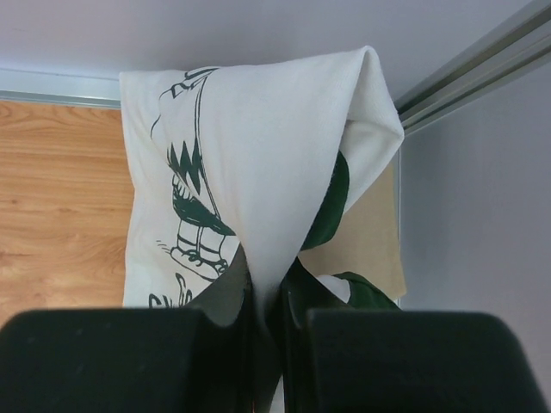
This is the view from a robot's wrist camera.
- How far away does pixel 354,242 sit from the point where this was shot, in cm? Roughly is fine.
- 33 centimetres
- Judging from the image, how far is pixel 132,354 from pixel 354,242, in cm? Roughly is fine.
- 31 centimetres
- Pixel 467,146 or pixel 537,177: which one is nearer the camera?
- pixel 537,177
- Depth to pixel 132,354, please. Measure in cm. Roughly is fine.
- 3 centimetres
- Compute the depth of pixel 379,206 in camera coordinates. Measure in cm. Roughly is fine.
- 34 centimetres
